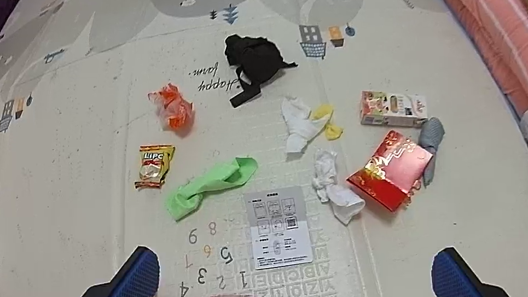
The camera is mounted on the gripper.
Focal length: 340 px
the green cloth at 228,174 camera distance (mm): 522
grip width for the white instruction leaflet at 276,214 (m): 0.088
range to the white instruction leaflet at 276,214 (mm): 520
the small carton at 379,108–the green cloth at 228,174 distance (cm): 27.7
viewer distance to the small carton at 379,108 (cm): 56.5
